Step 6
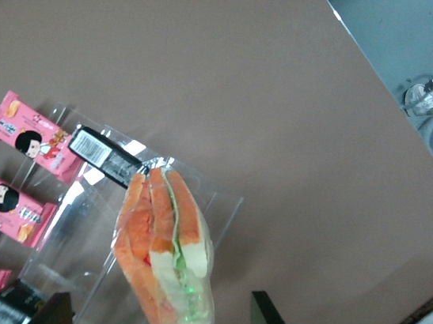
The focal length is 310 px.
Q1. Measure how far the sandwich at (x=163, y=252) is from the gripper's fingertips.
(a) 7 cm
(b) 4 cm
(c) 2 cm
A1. c

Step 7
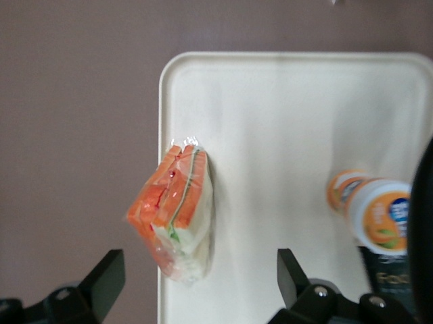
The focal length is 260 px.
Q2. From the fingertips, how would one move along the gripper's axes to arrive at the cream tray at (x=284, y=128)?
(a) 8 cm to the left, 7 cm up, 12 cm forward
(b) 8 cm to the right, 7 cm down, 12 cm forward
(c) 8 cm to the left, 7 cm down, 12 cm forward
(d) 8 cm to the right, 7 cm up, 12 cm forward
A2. d

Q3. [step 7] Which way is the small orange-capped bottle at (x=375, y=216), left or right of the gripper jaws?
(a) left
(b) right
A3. b

